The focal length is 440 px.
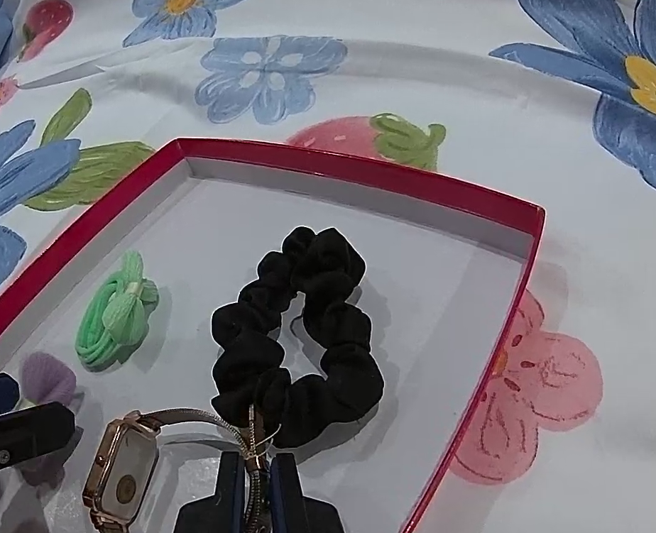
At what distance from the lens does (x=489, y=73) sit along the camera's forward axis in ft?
0.825

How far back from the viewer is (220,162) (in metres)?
0.249

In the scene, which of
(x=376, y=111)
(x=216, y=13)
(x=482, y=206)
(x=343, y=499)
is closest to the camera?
(x=343, y=499)

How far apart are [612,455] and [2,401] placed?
0.781ft

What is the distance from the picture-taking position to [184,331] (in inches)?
7.00

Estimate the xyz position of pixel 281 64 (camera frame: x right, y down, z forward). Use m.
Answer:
(-0.027, -0.149, 0.295)

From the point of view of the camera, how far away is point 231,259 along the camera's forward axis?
0.203 m

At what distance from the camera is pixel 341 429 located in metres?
0.137

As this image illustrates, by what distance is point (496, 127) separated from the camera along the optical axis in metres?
0.230

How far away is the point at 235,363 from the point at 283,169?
12.3 cm

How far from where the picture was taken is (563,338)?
0.149 m

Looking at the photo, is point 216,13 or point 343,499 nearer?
point 343,499

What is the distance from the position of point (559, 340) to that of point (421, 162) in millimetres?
113

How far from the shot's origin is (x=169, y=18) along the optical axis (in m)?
0.360

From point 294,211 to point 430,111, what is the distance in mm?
105

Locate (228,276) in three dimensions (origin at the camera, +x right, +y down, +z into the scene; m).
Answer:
(-0.045, 0.004, 0.196)

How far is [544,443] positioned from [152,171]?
24.2 centimetres

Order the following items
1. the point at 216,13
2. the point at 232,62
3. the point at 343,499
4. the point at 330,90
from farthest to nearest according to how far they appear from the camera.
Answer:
the point at 216,13 → the point at 232,62 → the point at 330,90 → the point at 343,499

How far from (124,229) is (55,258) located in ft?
0.142

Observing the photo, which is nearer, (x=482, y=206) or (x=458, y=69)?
(x=482, y=206)

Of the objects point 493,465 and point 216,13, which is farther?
point 216,13

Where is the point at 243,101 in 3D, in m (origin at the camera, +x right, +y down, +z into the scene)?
(-0.055, -0.121, 0.297)

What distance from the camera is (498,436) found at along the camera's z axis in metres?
0.129
